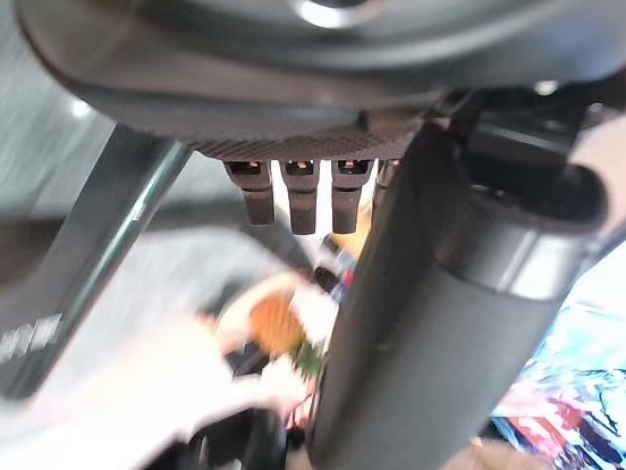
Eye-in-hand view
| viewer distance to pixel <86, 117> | 29.7 cm |
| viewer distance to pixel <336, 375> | 9.1 cm |
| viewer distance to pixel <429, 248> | 6.3 cm |
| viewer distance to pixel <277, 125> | 6.9 cm |
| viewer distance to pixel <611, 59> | 4.9 cm |
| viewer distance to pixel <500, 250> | 5.5 cm |
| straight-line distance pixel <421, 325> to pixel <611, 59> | 5.2 cm |
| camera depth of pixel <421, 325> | 6.9 cm |
